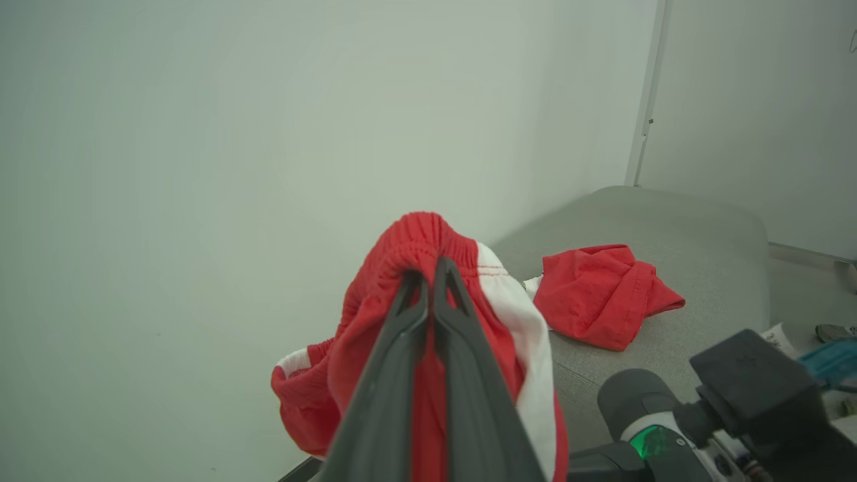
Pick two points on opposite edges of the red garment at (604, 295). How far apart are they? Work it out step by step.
Physical size ≈ 15.5 cm
Endpoints: (571, 250), (635, 337)
Size in pixels = sqrt((635 - 571)^2 + (337 - 250)^2) = 108 px
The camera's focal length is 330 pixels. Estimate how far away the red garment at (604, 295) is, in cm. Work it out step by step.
Depth = focal length * physical size / size in pixels = 330 * 15.5 / 108 = 47.4 cm
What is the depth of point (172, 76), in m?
0.326
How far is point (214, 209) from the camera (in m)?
0.399
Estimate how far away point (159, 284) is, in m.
0.379
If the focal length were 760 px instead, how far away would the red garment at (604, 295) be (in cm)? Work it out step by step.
Depth = focal length * physical size / size in pixels = 760 * 15.5 / 108 = 109.1 cm
